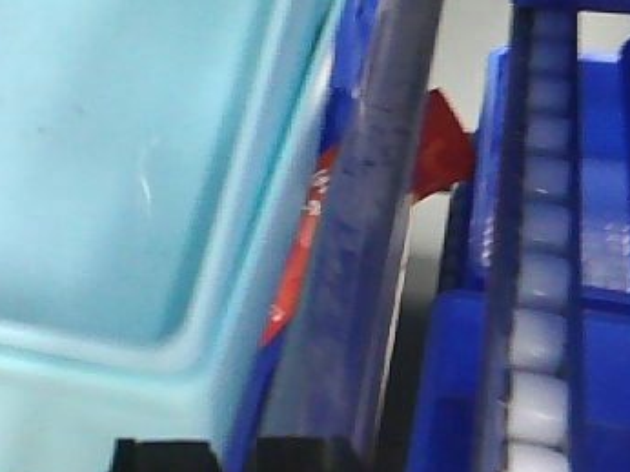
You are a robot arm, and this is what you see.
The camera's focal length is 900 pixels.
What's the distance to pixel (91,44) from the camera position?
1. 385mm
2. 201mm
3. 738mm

1

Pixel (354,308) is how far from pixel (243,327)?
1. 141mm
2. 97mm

1

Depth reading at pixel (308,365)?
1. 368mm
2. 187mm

1

